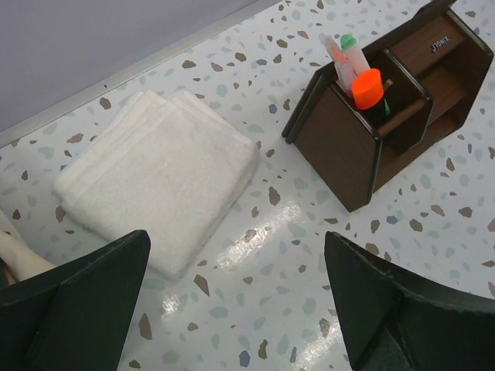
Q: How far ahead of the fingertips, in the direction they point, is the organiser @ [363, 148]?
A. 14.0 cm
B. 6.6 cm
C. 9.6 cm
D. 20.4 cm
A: A. 14.0 cm
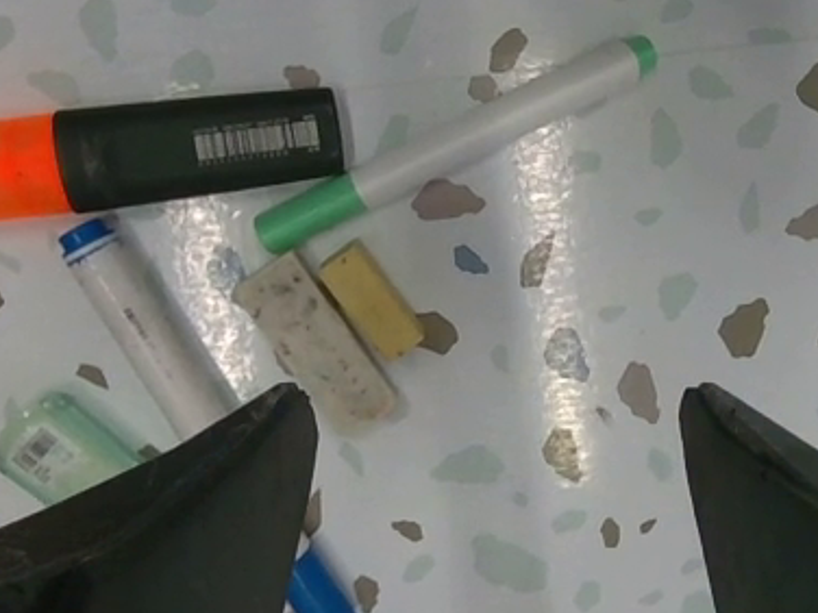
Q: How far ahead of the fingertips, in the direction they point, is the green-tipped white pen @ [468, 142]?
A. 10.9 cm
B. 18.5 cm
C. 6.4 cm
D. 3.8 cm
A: A. 10.9 cm
